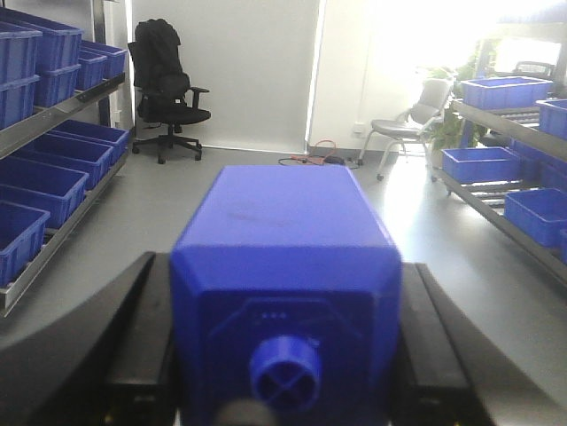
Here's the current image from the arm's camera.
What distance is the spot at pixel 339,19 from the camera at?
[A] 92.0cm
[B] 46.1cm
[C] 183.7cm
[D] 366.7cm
[D]

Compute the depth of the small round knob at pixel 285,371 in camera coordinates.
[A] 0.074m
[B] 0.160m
[A]

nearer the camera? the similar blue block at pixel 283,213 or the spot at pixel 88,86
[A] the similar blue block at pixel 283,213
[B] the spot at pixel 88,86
[A]

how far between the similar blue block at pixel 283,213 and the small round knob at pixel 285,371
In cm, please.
3.2cm.

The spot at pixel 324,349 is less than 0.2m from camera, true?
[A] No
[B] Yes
[B]

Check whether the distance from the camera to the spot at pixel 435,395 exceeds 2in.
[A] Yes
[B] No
[A]

